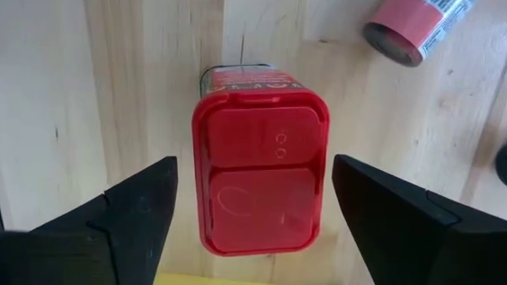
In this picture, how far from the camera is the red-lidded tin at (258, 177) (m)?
Approximately 0.101 m.

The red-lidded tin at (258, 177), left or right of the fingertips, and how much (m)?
Left 0.002 m.

